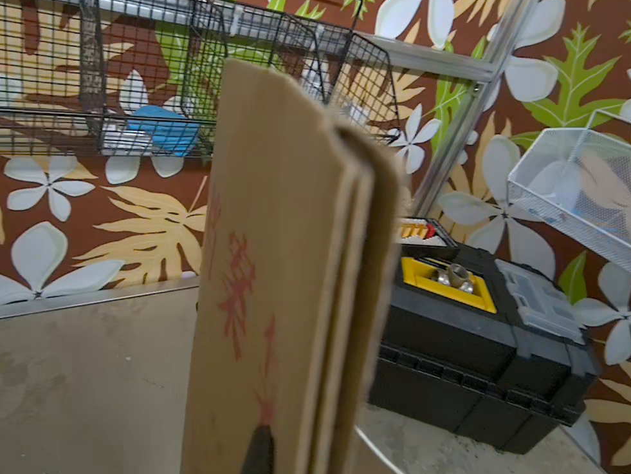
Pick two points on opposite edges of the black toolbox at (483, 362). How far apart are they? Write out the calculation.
Real size ≈ 23.8 cm
Edge pixels: (458, 434), (518, 265)
Size in the image = √((518 - 458)² + (434 - 265)²) = 179 px
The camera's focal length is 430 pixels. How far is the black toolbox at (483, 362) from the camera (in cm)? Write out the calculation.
Distance = focal length · real size / size in the image = 430 · 23.8 / 179 = 57.2 cm
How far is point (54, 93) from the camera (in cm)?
47.6
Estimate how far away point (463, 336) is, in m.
0.52
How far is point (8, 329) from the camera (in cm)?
53.7
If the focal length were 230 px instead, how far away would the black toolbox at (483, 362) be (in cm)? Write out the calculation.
Distance = focal length · real size / size in the image = 230 · 23.8 / 179 = 30.6 cm
